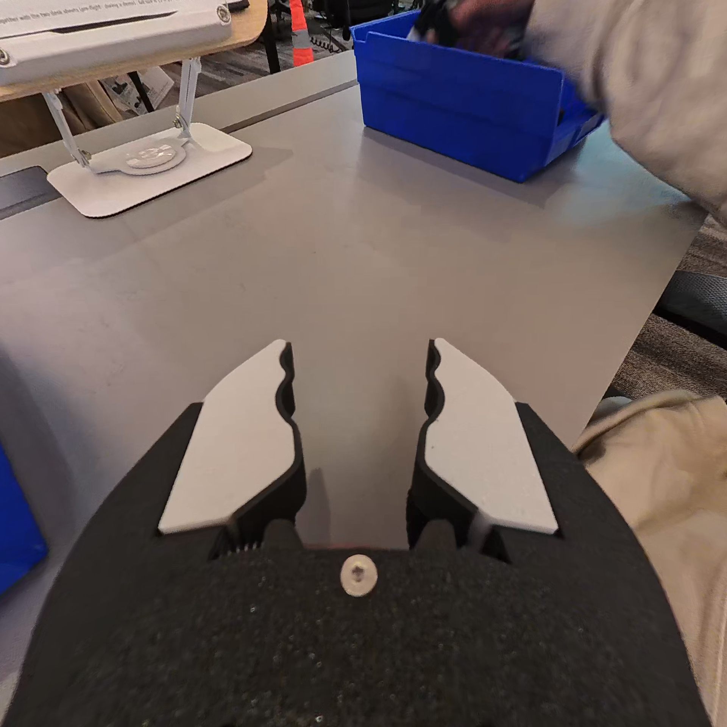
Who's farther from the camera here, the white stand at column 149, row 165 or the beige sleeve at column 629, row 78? the white stand
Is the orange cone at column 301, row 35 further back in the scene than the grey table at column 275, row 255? yep
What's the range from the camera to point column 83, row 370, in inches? 9.0 inches
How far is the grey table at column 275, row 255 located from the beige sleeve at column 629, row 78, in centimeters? 36.2 centimeters
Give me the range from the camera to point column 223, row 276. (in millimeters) 284 millimeters
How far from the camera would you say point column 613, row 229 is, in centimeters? 30.9 centimeters
